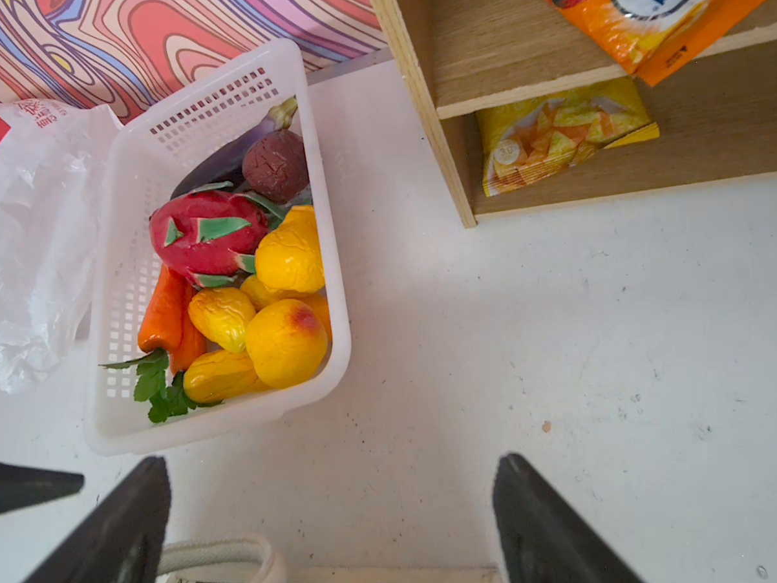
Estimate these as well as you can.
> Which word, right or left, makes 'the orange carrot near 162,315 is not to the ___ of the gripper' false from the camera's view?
left
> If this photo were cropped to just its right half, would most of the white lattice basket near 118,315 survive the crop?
no
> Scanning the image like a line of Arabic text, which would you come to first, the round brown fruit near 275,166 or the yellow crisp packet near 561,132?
the yellow crisp packet
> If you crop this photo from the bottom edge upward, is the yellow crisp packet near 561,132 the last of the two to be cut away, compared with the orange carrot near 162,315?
yes
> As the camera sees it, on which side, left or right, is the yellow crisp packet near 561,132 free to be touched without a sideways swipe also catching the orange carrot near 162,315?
right
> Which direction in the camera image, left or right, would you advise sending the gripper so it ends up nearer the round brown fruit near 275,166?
left
